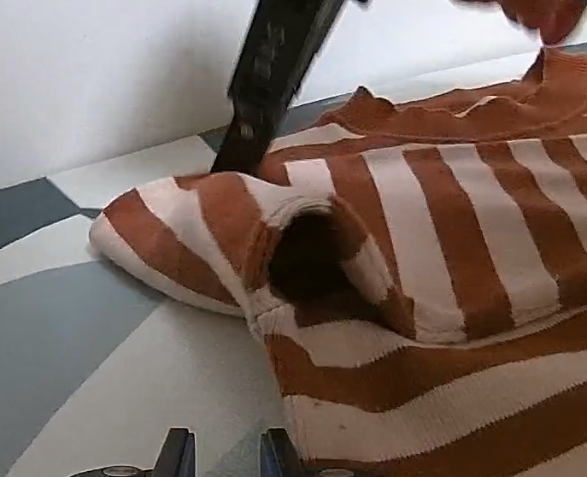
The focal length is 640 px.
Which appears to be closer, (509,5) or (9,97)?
(509,5)

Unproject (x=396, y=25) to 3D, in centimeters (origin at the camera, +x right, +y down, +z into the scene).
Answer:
(6.9, -13.8, 39.2)

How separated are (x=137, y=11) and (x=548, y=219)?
0.247 m

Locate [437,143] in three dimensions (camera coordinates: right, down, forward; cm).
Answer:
(6.8, -4.5, 29.3)

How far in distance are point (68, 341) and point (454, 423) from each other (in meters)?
0.142

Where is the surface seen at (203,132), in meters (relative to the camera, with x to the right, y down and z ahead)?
(-0.054, -0.065, 0.381)

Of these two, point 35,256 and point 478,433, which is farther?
point 35,256

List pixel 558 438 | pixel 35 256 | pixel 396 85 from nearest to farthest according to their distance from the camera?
pixel 558 438 < pixel 35 256 < pixel 396 85

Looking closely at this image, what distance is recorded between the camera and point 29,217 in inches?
12.43

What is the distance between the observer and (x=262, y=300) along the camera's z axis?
192 mm

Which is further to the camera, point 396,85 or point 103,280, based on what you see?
point 396,85

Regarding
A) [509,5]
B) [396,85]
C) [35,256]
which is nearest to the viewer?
[509,5]

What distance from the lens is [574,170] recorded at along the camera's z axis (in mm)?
255

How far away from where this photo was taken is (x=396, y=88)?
387mm

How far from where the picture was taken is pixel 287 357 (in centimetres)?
17.6

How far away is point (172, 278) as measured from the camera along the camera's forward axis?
0.231 m

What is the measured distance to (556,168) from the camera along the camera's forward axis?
10.16 inches

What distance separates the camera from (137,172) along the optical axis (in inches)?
13.46

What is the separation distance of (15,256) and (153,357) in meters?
0.122

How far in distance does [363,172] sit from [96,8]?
0.185m

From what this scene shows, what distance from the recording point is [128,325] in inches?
8.83

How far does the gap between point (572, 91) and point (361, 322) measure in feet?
0.749

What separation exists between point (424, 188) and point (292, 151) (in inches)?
3.20
